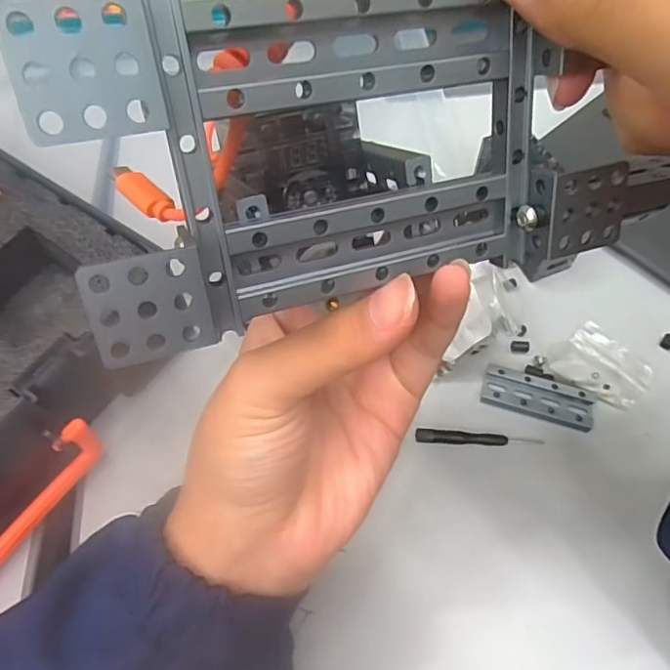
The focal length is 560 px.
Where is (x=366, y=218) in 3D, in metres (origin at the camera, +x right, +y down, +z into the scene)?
(0.008, -0.030, 0.147)

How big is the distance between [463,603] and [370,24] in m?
0.271

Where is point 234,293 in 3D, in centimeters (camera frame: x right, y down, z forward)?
(-2.5, -1.0, 14.2)

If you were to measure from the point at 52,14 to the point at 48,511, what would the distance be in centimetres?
27.0

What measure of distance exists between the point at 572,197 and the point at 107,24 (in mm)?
123

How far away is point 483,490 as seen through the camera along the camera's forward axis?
31.5 centimetres

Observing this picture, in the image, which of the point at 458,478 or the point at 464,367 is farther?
the point at 464,367

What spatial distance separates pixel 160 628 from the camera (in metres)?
0.182

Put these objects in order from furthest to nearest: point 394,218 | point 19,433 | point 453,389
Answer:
1. point 453,389
2. point 19,433
3. point 394,218

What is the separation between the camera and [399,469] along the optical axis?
0.319m

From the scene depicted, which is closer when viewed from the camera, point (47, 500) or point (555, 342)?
point (47, 500)

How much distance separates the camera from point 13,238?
304 millimetres

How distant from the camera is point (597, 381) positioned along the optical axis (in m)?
0.329

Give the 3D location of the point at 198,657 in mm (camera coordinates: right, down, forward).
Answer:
(-43, 102, 178)

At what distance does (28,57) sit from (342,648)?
27.1 cm

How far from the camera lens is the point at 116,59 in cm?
10.5

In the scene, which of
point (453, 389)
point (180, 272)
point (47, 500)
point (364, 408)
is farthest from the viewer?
point (453, 389)

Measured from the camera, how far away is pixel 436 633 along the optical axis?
0.284 m

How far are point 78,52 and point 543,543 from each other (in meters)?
0.301

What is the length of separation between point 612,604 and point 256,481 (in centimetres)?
21.8

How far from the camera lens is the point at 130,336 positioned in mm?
126

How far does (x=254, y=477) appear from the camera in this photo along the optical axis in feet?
0.567

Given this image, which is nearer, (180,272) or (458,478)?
(180,272)
